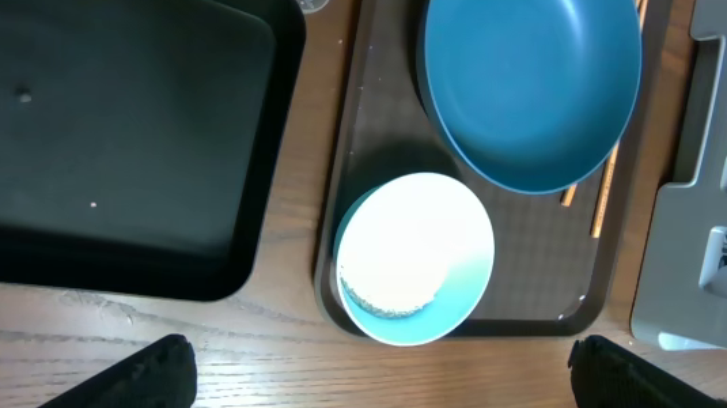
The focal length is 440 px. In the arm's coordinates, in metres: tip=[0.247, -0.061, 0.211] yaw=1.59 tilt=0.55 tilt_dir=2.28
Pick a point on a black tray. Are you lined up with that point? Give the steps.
Black tray: pixel (124, 57)
Spot straight below the gripper: (242, 219)
Error right in the image ≈ -0.062 m
Error up in the image ≈ 0.097 m
Image right, in the arm's axes = (cos(yaw), sin(yaw)) = (cos(1.59), sin(1.59)) = (-0.019, 1.000)
Image up, in the arm's axes = (-sin(yaw), cos(yaw)) = (-1.000, -0.019)
Move = error right × image right + error up × image up = -0.062 × (-0.019, 1.000) + 0.097 × (-1.000, -0.019) = (-0.096, -0.064) m
Target = tip + move = (0.247, -0.061) + (-0.096, -0.064) = (0.151, -0.125) m
Distance to move = √((-0.096)² + (-0.064)²) = 0.115 m
Lined up (within 0.02 m)? 0.115 ≥ 0.02, so no
